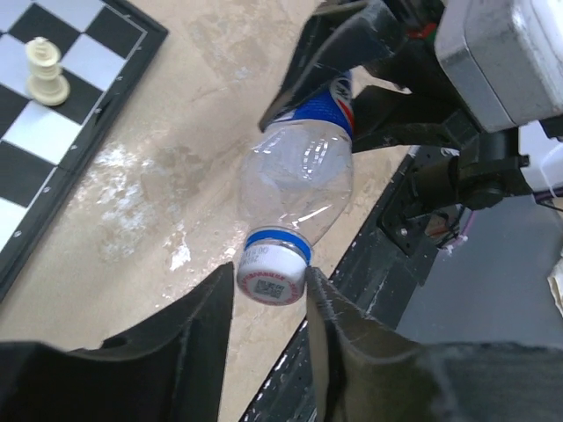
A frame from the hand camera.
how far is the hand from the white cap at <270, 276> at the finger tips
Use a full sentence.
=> Right now, the white cap at <270, 276> is 0.5 inches from the gripper tips.
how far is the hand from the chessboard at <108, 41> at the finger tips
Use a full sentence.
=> Right now, the chessboard is 10.0 inches from the gripper tips.
